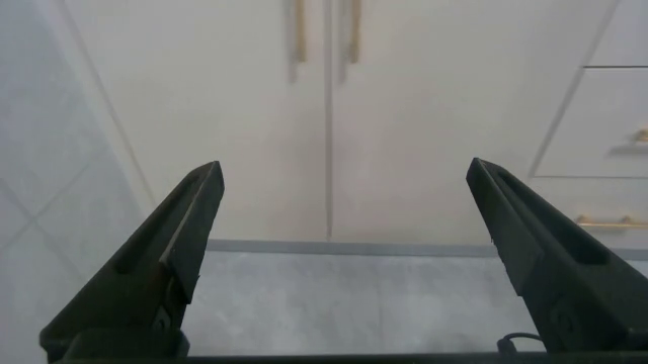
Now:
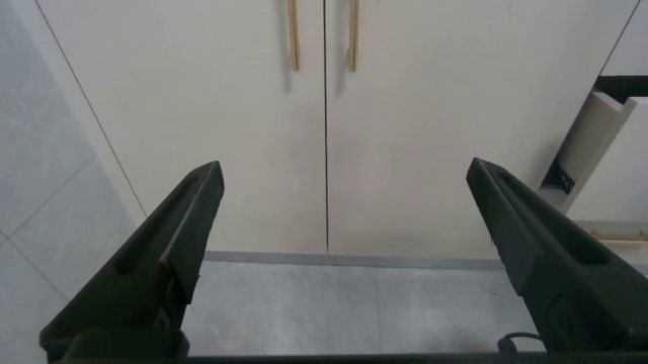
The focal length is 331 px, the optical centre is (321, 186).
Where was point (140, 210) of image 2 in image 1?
[149, 201]
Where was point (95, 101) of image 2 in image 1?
[111, 94]
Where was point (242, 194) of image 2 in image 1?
[248, 184]
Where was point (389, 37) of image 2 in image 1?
[387, 33]
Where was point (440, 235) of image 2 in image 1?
[437, 223]
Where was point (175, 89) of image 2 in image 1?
[187, 82]
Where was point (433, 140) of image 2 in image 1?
[430, 130]
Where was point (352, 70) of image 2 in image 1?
[354, 61]
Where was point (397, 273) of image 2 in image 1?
[396, 262]
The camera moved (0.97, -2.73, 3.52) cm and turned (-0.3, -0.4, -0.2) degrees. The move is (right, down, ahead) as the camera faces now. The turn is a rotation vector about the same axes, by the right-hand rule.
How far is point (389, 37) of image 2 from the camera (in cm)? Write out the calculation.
Match in image 1: (387, 33)
Lens distortion: small
With the camera's turn undone = (387, 33) rotated by (0.3, 0.4, 0.2) degrees = (390, 31)
Disparity in y = 31 − 37 = -6 px, too small to triangulate
Depth ≈ 48.4 cm
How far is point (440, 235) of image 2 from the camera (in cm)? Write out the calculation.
Match in image 1: (437, 223)
Lens distortion: small
With the camera's turn undone = (437, 223) rotated by (0.3, 0.4, 0.2) degrees = (439, 222)
Disparity in y = 222 − 235 = -13 px
Pixels from centre = 222 − 186 = 36 px
Depth = (focal length × move down − pixels from centre × move ahead) ÷ disparity = (331 × (-2.73) − 36 × 3.52) ÷ (-13) = (-903.63 − 126.72) ÷ (-13) = -1030.35 ÷ (-13) = 79.3 cm
